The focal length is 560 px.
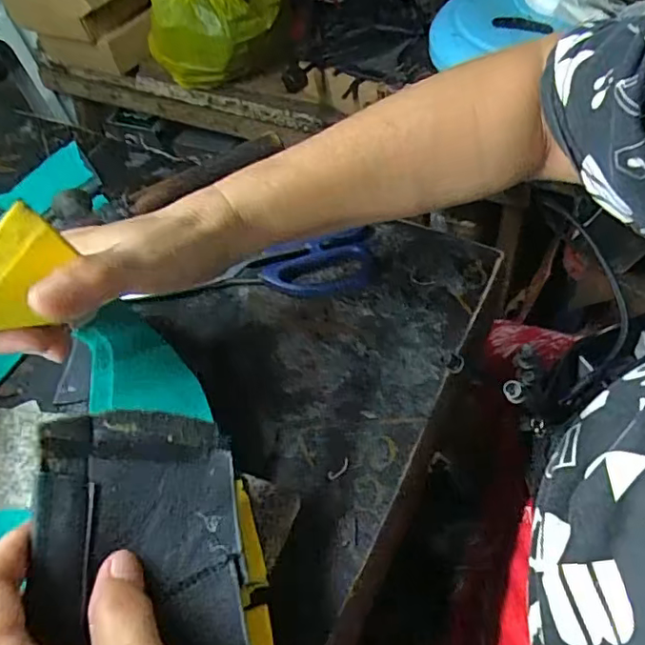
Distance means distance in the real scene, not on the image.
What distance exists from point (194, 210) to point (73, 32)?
1103 millimetres

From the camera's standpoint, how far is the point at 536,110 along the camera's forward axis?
308 millimetres

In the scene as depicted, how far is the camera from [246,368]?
14.35 inches

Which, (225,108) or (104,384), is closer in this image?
(104,384)

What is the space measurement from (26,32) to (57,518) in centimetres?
141.5

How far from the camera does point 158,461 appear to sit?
0.834 ft

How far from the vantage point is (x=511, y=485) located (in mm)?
484

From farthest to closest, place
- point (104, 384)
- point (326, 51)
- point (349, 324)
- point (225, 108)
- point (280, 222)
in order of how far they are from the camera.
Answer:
point (225, 108) > point (326, 51) > point (349, 324) > point (104, 384) > point (280, 222)

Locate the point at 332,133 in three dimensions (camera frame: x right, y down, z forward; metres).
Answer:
(0.006, -0.104, 0.307)

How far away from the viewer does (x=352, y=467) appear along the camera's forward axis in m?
0.32

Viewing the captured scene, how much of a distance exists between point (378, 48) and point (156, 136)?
0.69 m

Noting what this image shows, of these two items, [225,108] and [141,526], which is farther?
[225,108]

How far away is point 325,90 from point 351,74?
0.08 m

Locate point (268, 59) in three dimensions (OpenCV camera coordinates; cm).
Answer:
(-10.3, -50.6, 106.9)

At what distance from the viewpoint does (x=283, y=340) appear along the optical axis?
37.8 cm

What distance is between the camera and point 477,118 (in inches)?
11.99

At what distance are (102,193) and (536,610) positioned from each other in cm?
44.9

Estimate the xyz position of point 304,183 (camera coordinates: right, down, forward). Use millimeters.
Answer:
(-9, -74, 297)

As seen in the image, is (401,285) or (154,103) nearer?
(401,285)

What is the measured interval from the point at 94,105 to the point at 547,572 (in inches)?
58.91

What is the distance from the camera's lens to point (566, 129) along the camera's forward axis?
288 millimetres

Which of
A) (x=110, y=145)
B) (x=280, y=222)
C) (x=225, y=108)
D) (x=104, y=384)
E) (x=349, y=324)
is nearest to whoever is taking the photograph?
(x=280, y=222)

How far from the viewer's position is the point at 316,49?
96.4 centimetres
